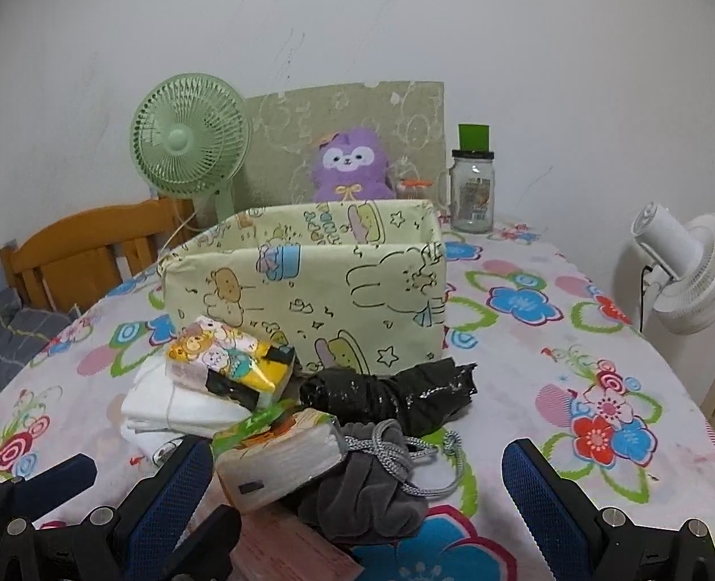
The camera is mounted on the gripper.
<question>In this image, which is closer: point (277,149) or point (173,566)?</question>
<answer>point (173,566)</answer>
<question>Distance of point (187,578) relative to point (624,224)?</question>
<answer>91.7 cm</answer>
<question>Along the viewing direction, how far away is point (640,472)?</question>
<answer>13.4 cm</answer>
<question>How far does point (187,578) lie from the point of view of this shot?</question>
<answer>6.5 cm</answer>
